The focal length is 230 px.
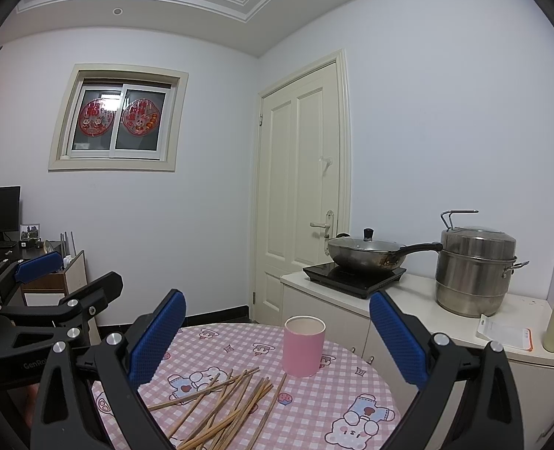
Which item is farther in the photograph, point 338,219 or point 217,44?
point 217,44

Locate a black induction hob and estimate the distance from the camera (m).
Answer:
(351, 276), 0.738 m

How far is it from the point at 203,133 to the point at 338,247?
1.431 m

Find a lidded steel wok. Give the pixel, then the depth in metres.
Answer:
(366,256), 0.697 metres

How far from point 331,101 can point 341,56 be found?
0.336 meters

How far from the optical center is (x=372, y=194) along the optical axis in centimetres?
105.1

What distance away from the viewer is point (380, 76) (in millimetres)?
947

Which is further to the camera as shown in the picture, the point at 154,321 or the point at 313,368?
the point at 313,368

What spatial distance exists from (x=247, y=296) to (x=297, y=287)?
133.1 cm

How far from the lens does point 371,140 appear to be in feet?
3.401

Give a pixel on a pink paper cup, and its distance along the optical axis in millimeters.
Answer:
[303, 347], 375 millimeters

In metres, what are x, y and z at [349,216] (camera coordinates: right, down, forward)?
(0.382, -0.046, 1.165)

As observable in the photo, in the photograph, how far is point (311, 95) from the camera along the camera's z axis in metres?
1.359

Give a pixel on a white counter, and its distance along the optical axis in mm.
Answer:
[407, 302], 585 mm

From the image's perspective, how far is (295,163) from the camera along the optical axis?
4.930 feet

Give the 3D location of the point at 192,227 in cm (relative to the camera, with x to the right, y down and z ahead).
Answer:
(-64.1, 1.5, 166.1)

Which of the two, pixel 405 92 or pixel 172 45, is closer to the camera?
pixel 405 92

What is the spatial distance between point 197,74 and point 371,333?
2.067m

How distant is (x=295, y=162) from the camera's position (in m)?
1.503

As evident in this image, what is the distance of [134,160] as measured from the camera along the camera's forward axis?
1.363 meters

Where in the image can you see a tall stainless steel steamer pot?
(476,273)

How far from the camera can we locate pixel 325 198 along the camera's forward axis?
1299mm
